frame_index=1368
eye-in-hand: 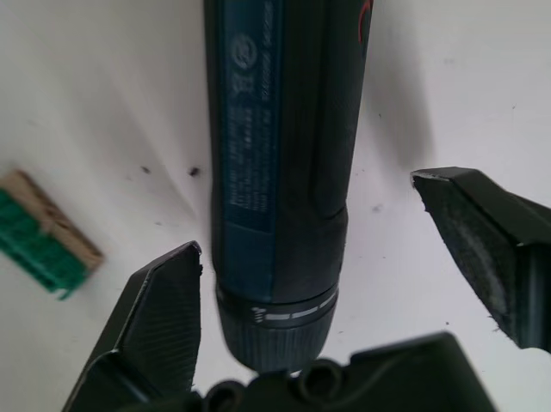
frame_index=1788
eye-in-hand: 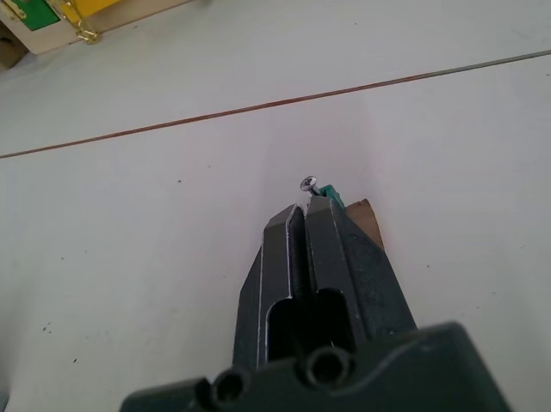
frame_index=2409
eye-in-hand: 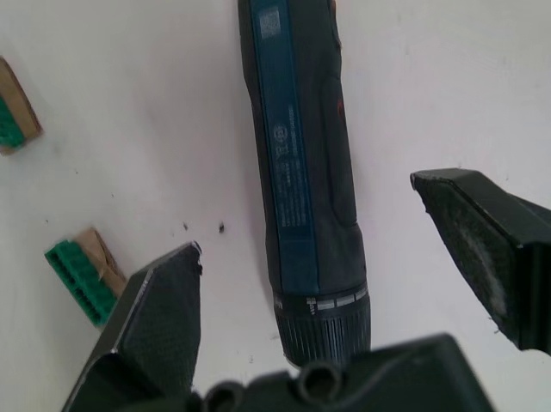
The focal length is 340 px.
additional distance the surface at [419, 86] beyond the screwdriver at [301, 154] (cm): 2.7
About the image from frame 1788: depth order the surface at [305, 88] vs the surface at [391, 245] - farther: surface at [305, 88]
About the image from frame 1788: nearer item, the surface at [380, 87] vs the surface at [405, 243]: surface at [405, 243]
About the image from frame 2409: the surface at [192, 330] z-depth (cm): 8.6
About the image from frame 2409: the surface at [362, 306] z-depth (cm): 12.5
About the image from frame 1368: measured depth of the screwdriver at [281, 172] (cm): 7.6
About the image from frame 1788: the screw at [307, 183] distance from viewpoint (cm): 12.3
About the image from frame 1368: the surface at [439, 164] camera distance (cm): 9.9
